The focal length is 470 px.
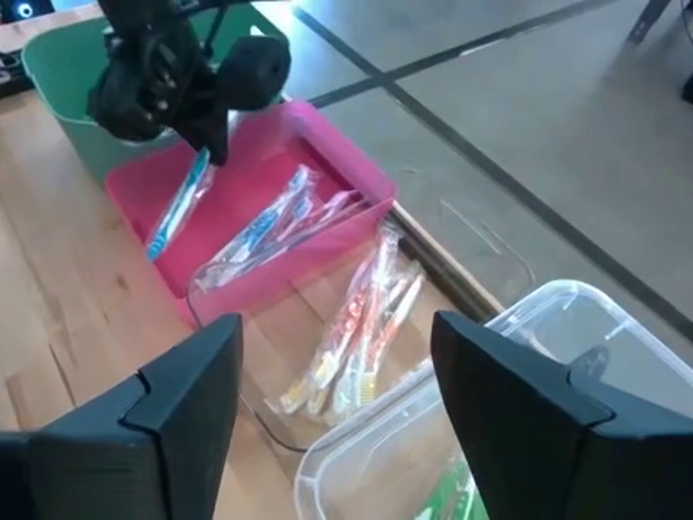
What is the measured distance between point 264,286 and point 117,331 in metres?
0.147

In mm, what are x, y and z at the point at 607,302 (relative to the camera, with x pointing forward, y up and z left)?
(339, -29, -178)

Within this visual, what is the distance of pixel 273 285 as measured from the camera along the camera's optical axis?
0.470 meters

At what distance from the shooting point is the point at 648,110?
2249mm

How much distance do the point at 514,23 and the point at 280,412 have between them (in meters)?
2.782

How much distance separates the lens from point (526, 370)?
0.261 feet

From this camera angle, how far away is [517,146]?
2013 millimetres

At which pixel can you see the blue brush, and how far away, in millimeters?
(179, 202), 411 millimeters

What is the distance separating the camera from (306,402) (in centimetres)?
40.2

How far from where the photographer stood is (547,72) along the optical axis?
2365 mm

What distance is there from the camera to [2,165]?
0.533 meters

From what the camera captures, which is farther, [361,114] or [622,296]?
[361,114]

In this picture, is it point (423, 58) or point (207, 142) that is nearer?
point (207, 142)

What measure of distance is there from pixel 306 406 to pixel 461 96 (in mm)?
2053

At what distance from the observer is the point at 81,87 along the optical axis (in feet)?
1.821

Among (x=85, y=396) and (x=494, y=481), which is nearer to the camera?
(x=494, y=481)

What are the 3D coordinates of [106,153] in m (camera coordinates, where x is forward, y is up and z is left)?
(0.462, 0.109, 0.247)

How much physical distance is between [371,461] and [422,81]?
2.102 m

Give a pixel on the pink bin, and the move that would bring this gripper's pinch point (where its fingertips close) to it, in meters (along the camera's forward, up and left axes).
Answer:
[277,217], offset (0.400, 0.064, 0.076)
